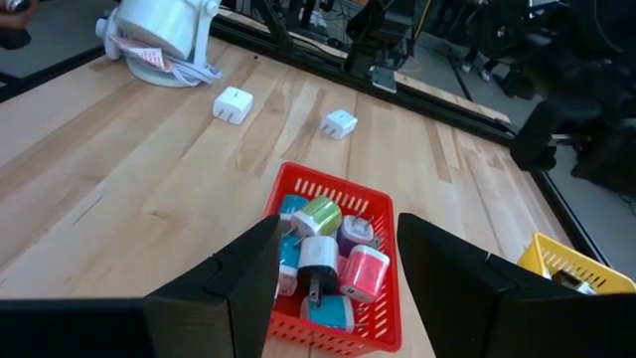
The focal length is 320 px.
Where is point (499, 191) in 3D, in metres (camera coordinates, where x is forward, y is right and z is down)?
(0.516, 0.292, 0.025)

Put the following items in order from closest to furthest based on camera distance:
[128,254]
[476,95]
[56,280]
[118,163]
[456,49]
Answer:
[56,280] → [128,254] → [118,163] → [476,95] → [456,49]

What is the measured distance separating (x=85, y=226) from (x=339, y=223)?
0.693 ft

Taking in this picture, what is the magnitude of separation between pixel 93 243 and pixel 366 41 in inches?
20.13

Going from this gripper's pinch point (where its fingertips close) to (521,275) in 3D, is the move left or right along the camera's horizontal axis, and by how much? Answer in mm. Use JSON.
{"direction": "right", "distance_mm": 30}

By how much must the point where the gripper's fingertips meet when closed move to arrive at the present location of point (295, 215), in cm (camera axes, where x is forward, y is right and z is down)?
(16.1, -2.8, 1.4)

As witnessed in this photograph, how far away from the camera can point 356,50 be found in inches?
23.51

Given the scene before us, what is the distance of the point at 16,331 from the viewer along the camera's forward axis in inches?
1.37

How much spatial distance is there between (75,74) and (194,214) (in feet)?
0.888

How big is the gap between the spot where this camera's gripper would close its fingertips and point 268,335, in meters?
0.177

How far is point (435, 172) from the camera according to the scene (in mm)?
497

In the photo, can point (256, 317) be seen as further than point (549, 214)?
No

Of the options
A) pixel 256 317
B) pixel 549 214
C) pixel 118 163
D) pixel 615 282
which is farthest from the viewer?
pixel 549 214

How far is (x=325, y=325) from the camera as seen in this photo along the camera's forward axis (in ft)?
0.690

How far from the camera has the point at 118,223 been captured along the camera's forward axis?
276 mm

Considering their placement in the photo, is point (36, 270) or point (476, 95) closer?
point (36, 270)

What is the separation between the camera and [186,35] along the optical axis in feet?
1.346

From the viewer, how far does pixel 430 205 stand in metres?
0.432

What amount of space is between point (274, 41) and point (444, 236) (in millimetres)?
622

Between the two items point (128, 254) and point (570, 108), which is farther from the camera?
point (128, 254)

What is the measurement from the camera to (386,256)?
25.7cm

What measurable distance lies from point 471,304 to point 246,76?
0.533 m

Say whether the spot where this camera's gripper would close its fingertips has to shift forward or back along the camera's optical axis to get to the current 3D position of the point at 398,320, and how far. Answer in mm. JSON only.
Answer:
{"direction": "forward", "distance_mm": 113}

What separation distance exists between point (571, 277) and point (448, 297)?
37.8 centimetres

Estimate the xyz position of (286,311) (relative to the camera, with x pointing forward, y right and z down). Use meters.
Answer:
(0.256, -0.024, 0.107)

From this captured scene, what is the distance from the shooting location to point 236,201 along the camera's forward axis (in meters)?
0.334

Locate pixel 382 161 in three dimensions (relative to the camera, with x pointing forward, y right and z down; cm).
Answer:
(47.4, 9.5, -2.1)
